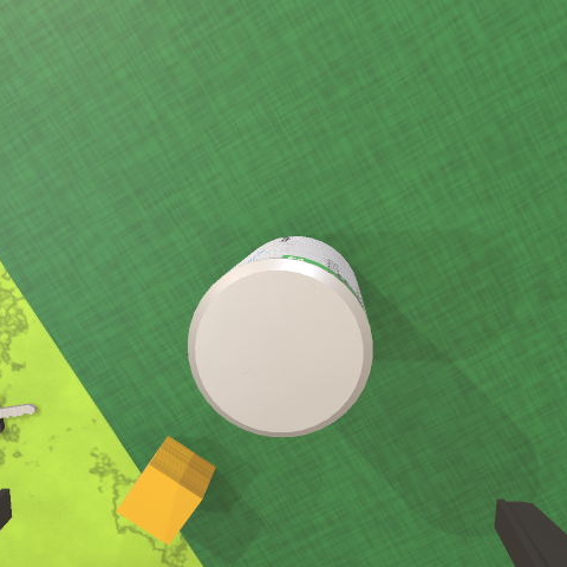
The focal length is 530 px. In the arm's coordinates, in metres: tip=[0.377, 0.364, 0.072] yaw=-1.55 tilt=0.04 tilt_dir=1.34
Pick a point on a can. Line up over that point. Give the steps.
Can: at (282, 339)
Spot straight below the gripper: (291, 353)
Error right in the picture ≈ -0.004 m
Error up in the picture ≈ 0.005 m
Picture right, in the arm's axes = (cos(yaw), sin(yaw)) = (cos(-1.55), sin(-1.55)) = (0.021, -1.000)
Picture up, in the arm's axes = (-sin(yaw), cos(yaw)) = (1.000, 0.021)
Move = error right * picture right + error up * picture up = -0.004 * (0.021, -1.000) + 0.005 * (1.000, 0.021) = (0.005, 0.004) m
Target = tip + move = (0.377, 0.364) + (0.005, 0.004) = (0.382, 0.368) m
Distance to move = sqrt(0.005^2 + 0.004^2) = 0.006 m
Lined up already (within 0.02 m)? 0.006 < 0.02, so yes
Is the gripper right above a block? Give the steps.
Block: at (168, 490)
Spot straight below the gripper: (291, 353)
Error right in the picture ≈ -0.074 m
Error up in the picture ≈ -0.106 m
Picture right, in the arm's axes = (cos(yaw), sin(yaw)) = (cos(-1.55), sin(-1.55)) = (0.021, -1.000)
Picture up, in the arm's axes = (-sin(yaw), cos(yaw)) = (1.000, 0.021)
Move = error right * picture right + error up * picture up = -0.074 * (0.021, -1.000) + (-0.106) * (1.000, 0.021) = (-0.108, 0.072) m
Target = tip + move = (0.377, 0.364) + (-0.108, 0.072) = (0.269, 0.436) m
Distance to move = sqrt((-0.108)^2 + 0.072^2) = 0.130 m
Lined up (within 0.02 m)? 0.130 >= 0.02, so no
